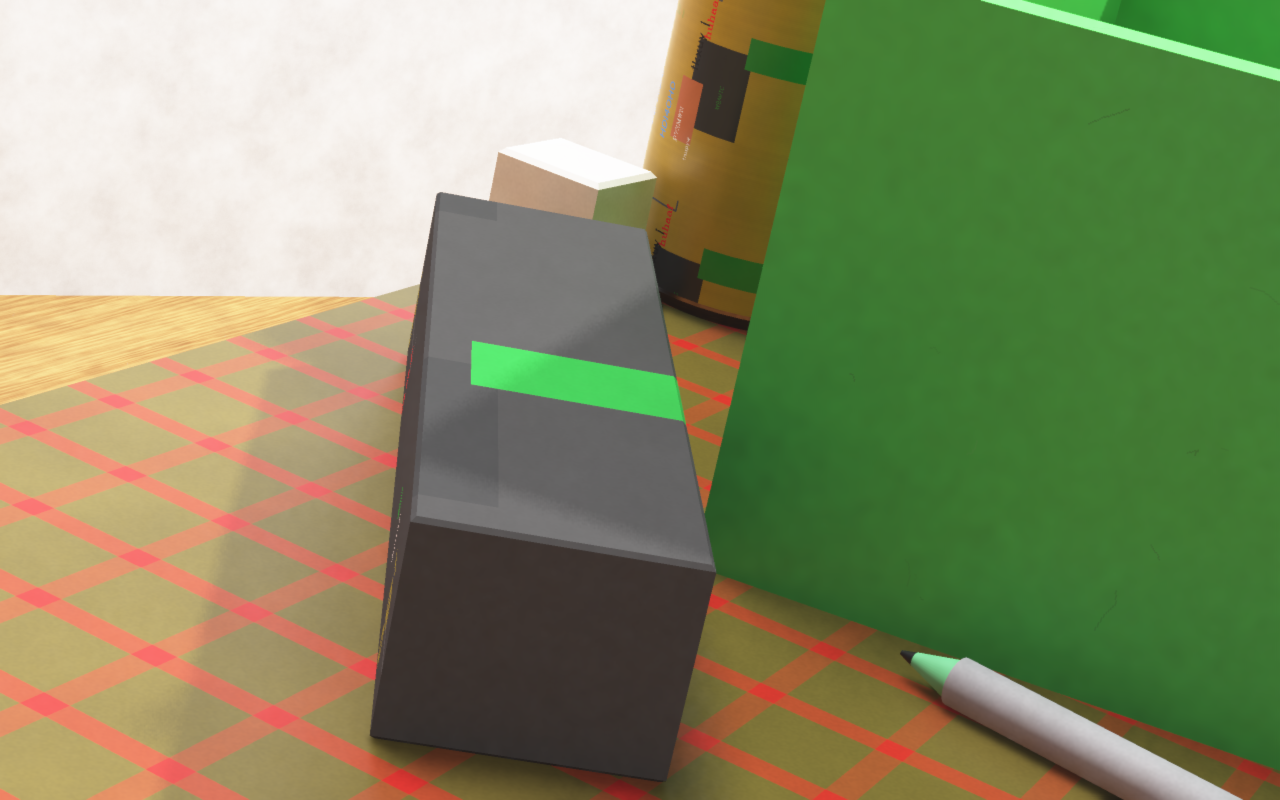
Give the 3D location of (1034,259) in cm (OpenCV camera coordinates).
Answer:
(7.0, -2.5, 42.4)

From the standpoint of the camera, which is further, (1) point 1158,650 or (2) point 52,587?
(1) point 1158,650

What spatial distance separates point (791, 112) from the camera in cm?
58.5

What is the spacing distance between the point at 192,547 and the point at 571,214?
18.9 centimetres

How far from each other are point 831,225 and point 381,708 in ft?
0.42

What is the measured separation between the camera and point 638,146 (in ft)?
11.08

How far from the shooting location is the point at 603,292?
485 millimetres

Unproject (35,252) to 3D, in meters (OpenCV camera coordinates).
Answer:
(-0.752, -0.183, 2.965)

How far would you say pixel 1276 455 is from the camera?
0.42 m

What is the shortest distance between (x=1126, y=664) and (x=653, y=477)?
0.337ft

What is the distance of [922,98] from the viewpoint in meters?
0.42

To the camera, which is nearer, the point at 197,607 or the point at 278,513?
the point at 197,607

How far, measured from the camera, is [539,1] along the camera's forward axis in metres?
3.20

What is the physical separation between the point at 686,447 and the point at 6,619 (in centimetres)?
11.7

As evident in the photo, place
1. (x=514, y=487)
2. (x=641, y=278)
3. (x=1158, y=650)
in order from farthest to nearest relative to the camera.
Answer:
(x=641, y=278), (x=1158, y=650), (x=514, y=487)

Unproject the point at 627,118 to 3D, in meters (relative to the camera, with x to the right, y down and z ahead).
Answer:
(-0.018, -0.395, 3.349)

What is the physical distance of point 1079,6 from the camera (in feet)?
2.04

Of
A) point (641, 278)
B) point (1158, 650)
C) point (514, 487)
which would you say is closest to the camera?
point (514, 487)

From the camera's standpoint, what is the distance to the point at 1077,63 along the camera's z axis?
1.355 feet

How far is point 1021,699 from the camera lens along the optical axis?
0.42 m

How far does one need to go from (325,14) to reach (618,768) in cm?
274.7
